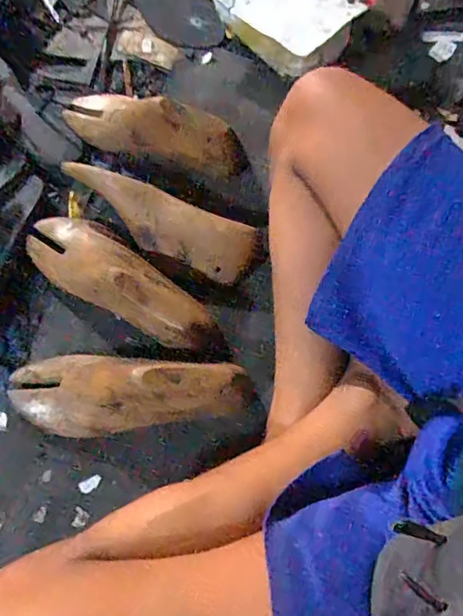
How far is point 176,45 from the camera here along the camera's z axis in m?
0.670

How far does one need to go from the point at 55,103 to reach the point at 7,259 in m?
0.209

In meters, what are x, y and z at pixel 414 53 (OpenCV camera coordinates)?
(0.242, -0.337, 0.668)

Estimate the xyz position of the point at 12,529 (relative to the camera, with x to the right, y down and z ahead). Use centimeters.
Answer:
(-21.5, 21.8, 49.5)

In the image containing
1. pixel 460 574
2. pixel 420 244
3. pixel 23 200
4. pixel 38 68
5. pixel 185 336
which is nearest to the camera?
pixel 460 574

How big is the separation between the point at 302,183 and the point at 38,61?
1.362 ft

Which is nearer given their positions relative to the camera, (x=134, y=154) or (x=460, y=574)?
(x=460, y=574)

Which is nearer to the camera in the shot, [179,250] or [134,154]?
[179,250]

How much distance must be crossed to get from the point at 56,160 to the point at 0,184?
69mm

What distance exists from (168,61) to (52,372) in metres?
0.433

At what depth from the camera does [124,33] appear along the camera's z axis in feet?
2.178

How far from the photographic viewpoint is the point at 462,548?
10.66 inches

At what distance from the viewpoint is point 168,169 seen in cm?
61.2

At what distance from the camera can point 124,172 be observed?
2.051 feet

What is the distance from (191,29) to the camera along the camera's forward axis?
671 mm

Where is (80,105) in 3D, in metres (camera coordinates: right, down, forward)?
(-0.187, -0.252, 0.628)

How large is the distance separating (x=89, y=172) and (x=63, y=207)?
0.076m

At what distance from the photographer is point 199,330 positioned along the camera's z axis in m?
0.491

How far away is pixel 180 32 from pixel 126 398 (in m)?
0.495

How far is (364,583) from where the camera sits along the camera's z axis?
32.4 cm

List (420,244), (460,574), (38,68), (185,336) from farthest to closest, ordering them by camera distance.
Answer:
(38,68) > (185,336) > (420,244) > (460,574)

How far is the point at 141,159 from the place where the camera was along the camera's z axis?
0.617m
